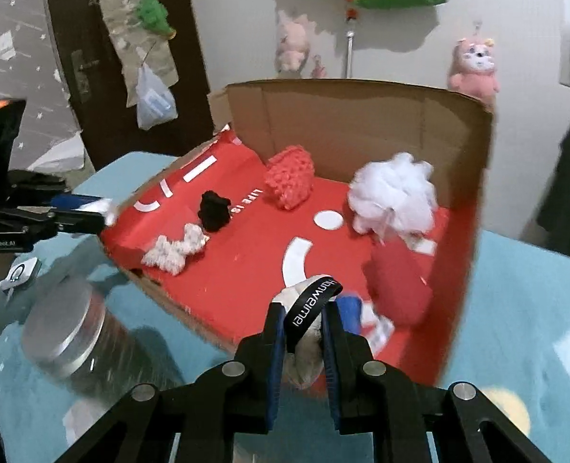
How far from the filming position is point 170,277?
0.293 m

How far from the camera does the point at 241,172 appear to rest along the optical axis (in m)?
0.419

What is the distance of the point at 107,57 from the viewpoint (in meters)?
1.009

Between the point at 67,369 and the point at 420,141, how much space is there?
0.352 m

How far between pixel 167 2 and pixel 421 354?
1762 mm

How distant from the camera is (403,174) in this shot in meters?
0.263

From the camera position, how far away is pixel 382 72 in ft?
3.302

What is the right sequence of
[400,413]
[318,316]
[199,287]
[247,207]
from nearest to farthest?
[400,413] → [318,316] → [199,287] → [247,207]

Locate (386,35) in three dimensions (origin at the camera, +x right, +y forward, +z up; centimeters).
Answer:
(37.4, 89.6, 75.3)

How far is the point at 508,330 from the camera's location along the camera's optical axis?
0.607ft

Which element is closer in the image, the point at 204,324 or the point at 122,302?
the point at 204,324

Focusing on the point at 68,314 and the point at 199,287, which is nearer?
the point at 68,314

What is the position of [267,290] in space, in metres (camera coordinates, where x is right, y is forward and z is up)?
(-0.016, 0.263, -0.053)

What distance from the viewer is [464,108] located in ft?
0.758

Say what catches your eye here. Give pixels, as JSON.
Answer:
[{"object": "black band", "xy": [310, 309]}]

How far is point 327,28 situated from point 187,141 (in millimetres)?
988

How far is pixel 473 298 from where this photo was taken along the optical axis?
0.721 ft

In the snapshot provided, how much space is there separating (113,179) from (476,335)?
0.677 m
